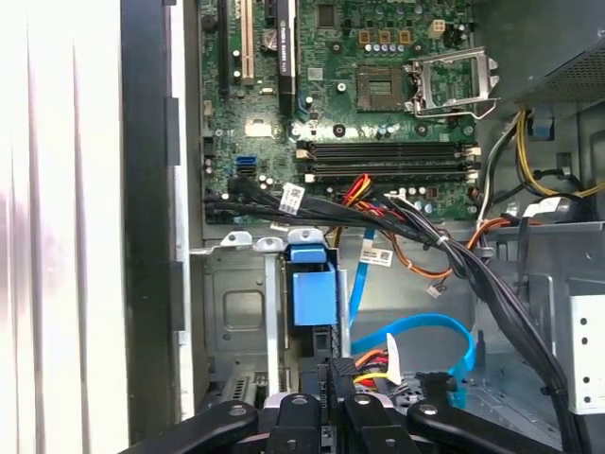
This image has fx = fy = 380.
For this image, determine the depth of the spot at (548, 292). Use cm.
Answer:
25.1
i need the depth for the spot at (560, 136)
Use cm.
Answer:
35.3
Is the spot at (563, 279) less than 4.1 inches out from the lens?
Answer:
nope
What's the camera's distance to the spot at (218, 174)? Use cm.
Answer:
32.1
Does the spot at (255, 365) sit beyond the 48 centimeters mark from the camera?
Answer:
nope
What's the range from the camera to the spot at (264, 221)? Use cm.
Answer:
32.8
